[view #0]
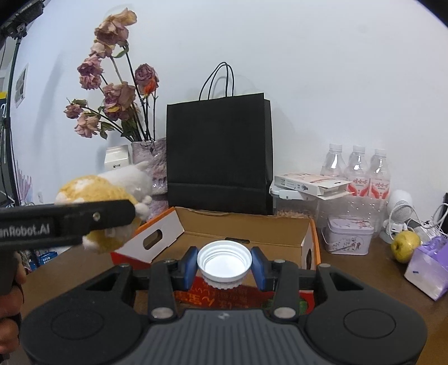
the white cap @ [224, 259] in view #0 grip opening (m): 0.032
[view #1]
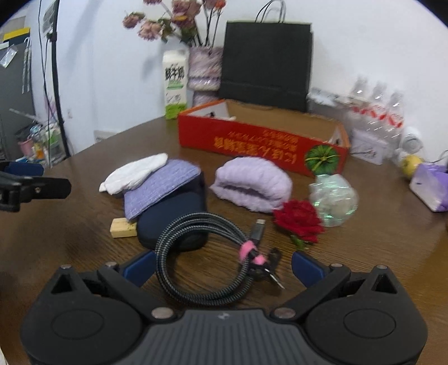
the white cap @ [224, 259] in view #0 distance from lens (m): 0.129
